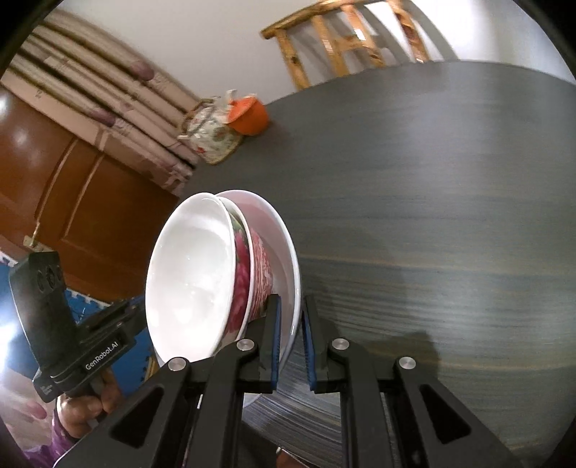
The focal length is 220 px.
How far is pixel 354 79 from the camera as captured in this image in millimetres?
324

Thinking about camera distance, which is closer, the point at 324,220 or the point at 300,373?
the point at 300,373

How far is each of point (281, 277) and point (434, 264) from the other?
127 millimetres

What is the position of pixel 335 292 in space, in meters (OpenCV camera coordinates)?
(0.044, 0.043, 0.199)

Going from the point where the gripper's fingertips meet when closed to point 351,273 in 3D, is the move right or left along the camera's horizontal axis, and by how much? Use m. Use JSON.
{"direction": "right", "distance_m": 0.057}

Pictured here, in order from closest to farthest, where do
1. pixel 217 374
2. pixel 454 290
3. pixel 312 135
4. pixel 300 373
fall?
pixel 217 374 → pixel 454 290 → pixel 300 373 → pixel 312 135

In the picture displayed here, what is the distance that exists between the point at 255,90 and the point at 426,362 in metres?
0.86

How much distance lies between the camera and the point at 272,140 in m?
0.38

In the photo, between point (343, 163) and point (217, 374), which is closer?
point (217, 374)

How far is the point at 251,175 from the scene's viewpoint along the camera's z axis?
36.6 cm

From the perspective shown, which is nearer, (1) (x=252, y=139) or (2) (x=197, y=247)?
(2) (x=197, y=247)

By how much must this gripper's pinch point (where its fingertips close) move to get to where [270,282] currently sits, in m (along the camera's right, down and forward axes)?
(-0.011, -0.016, -0.007)

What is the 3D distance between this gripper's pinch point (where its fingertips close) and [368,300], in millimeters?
84

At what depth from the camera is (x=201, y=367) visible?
69 millimetres

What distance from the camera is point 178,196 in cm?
97.8

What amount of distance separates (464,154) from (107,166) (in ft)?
3.73

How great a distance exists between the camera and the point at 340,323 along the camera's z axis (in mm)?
184

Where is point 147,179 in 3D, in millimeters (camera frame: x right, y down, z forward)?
(-645, -302, 853)

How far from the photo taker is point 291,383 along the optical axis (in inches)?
7.18

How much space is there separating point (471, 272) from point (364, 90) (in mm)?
327

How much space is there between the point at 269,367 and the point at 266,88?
32.43 inches

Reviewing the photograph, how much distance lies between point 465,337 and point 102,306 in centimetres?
118.3

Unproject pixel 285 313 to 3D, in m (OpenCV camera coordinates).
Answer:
(-0.001, 0.037, 0.118)

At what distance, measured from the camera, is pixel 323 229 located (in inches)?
9.28

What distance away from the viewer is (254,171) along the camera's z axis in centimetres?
36.5

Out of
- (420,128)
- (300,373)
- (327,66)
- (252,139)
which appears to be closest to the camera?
(300,373)

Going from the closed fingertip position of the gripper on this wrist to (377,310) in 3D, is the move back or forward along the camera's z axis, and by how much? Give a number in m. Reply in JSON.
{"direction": "forward", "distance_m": 0.040}
